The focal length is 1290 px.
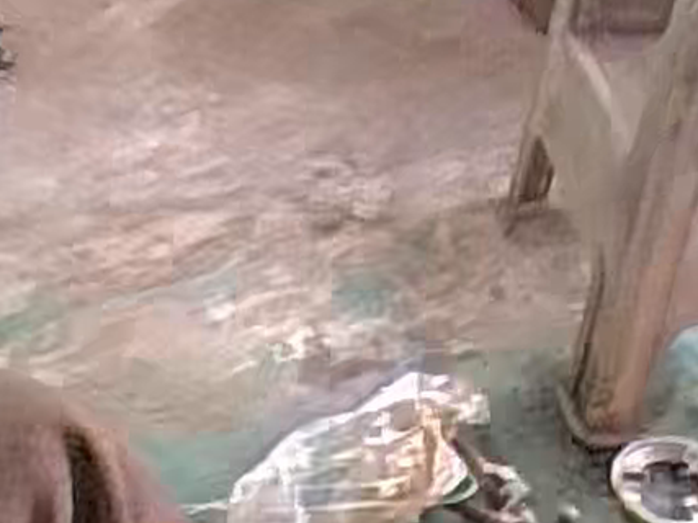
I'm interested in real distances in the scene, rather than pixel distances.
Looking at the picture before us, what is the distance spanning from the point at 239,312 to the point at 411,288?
0.686 feet

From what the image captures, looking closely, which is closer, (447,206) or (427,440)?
(427,440)

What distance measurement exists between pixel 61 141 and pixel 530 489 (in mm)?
827

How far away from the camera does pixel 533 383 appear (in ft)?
4.57

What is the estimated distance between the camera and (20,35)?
1956mm

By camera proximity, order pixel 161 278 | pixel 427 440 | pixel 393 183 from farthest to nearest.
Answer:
pixel 393 183
pixel 161 278
pixel 427 440

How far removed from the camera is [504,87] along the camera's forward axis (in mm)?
1880

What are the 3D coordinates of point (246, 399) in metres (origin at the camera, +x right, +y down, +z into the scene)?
(-0.108, 0.147, 1.397)

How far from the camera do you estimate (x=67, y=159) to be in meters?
1.70

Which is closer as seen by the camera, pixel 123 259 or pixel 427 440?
pixel 427 440

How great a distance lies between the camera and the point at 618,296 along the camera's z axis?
1311 mm

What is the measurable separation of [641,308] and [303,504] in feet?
1.27

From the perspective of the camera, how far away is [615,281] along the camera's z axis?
1.31 meters

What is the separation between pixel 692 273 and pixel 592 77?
31.1cm

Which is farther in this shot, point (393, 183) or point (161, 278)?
point (393, 183)

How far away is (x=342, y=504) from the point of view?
1230mm

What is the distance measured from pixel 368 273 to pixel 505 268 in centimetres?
16.7

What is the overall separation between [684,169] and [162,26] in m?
1.00

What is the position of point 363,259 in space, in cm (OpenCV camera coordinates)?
(1.9, -0.3, 157.9)

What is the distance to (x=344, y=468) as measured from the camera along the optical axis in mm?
1237

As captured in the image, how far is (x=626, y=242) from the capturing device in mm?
1281

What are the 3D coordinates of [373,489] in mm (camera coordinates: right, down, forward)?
(24, 215, 1228)

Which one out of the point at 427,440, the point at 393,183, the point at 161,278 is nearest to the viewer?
the point at 427,440
